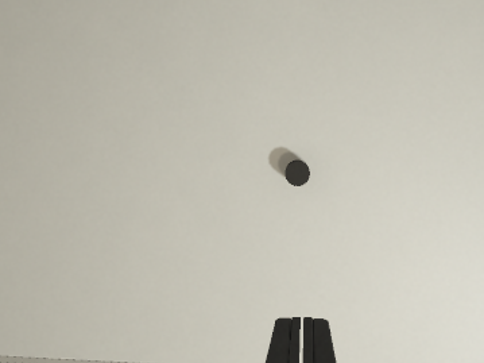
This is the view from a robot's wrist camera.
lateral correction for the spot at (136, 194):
Left.
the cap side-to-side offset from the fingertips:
Left: 7 millimetres.
